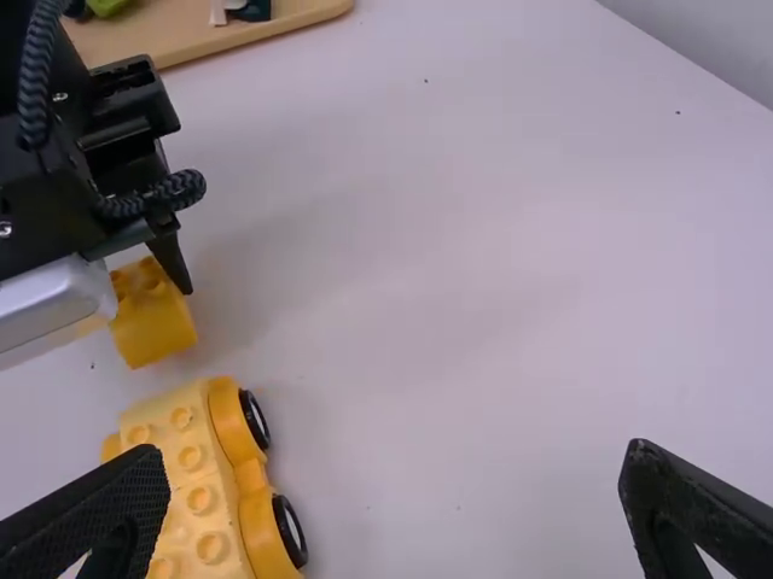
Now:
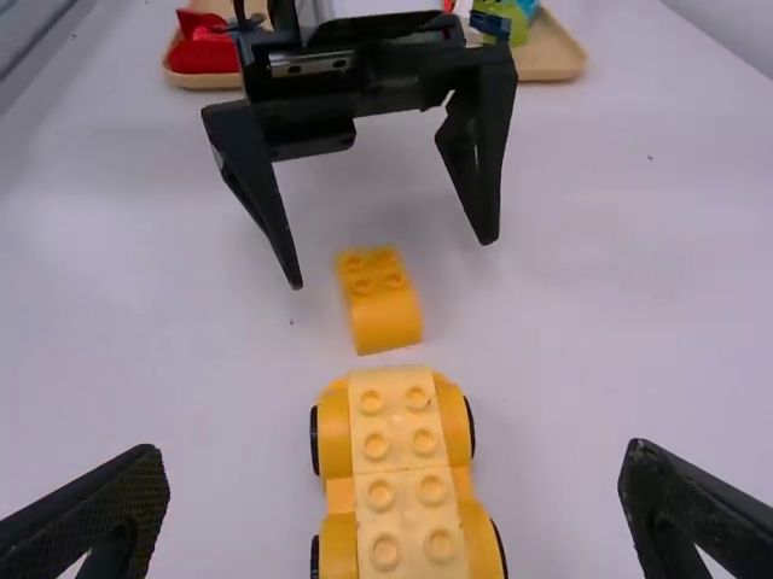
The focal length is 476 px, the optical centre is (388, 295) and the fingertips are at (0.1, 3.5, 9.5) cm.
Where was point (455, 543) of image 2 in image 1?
[226, 542]
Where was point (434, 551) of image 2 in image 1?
[204, 556]
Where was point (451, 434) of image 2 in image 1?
[230, 435]
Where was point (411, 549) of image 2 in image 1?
[183, 561]
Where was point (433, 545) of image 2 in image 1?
[203, 551]
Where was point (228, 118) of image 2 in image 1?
out of view
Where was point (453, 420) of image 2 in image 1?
[230, 420]
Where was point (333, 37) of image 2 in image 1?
out of view
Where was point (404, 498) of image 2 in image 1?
[176, 516]
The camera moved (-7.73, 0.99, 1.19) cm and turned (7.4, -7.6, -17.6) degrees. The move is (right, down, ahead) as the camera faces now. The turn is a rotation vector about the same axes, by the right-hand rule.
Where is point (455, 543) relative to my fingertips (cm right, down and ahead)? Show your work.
Same point in image 1: (226, 542)
Lens distortion: small
Corrected for the turn = (226, 542) rotated by (-7.4, 7.6, 17.6) degrees = (207, 556)
Disparity in x = 207 − 455 = -248 px
Pixels from centre = 207 − 388 = -181 px
Depth = (focal length × move right − pixels from centre × move ahead) / disparity = (476 × (-7.73) − (-181) × 1.19) / (-248) = (-3679.48 − (-215.39)) / (-248) = -3464.09 / (-248) = 14.0 cm
Right of the camera = (x − centre x) × depth / focal length = (455 − 388) × 14.0 / 476 = 2.0 cm
Down from the camera = (y − centre y) × depth / focal length = (543 − 295) × 14.0 / 476 = 7.3 cm
From the fingertips = (right, down, depth) − fingertips = (2.0, 7.3, 14.0) − (0.1, 3.5, 9.5) = (1.9, 3.8, 4.5) cm
Would the fingertips close on that exact spot? no
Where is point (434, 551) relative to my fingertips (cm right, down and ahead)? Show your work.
Same point in image 1: (204, 556)
Lens distortion: small
Corrected for the turn = (204, 556) rotated by (-7.4, 7.6, 17.6) degrees = (182, 562)
Disparity in x = 182 − 434 = -252 px
Pixels from centre = 182 − 388 = -206 px
Depth = (focal length × move right − pixels from centre × move ahead) / disparity = (476 × (-7.73) − (-206) × 1.19) / (-252) = (-3679.48 − (-245.14)) / (-252) = -3434.34 / (-252) = 13.6 cm
Right of the camera = (x − centre x) × depth / focal length = (434 − 388) × 13.6 / 476 = 1.3 cm
Down from the camera = (y − centre y) × depth / focal length = (551 − 295) × 13.6 / 476 = 7.3 cm
From the fingertips = (right, down, depth) − fingertips = (1.3, 7.3, 13.6) − (0.1, 3.5, 9.5) = (1.2, 3.8, 4.1) cm
Would the fingertips close on that exact spot? no
